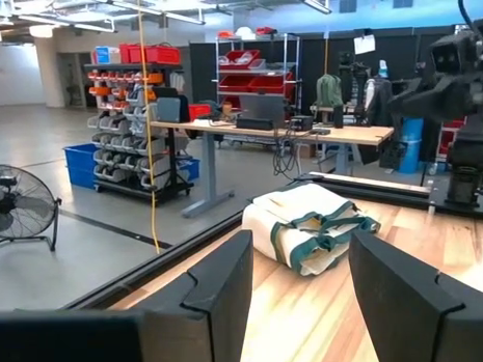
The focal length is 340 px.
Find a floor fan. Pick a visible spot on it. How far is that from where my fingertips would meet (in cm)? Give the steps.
Where the fingertips would meet: at (304, 248), depth ≈ 11.0 cm
Floor fan: at (7, 203), depth ≈ 216.1 cm
Forward = object depth - fingertip depth = 216.1 - 11.0 = 205.1 cm
Right of the fingertips ≈ -173.3 cm
Down from the fingertips ≈ 7.1 cm
Straight-line distance = √(forward² + right² + down²) = √(205.1² + (-173.3)² + 7.1²) = 268.6 cm
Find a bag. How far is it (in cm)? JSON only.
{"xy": [301, 219], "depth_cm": 47.4}
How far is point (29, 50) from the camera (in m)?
5.399
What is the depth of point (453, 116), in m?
0.457
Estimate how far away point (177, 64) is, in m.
2.844
